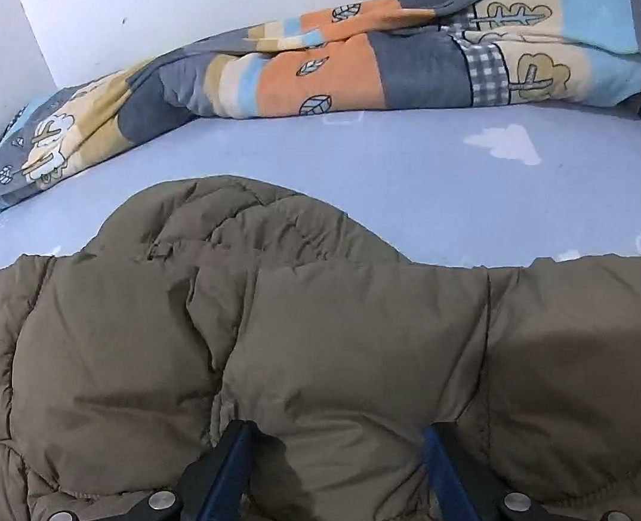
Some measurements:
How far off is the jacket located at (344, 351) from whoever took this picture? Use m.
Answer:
The camera is 0.107m from the jacket located at (344, 351).
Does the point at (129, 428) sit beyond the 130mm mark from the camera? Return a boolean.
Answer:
False
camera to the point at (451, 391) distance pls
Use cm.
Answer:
About 10.5cm.
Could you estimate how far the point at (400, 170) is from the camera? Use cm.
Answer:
36.1cm from the camera.
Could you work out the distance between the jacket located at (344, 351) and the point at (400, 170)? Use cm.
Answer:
Around 29.0cm, point to point.
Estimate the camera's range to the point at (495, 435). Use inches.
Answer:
Close to 3.9in.
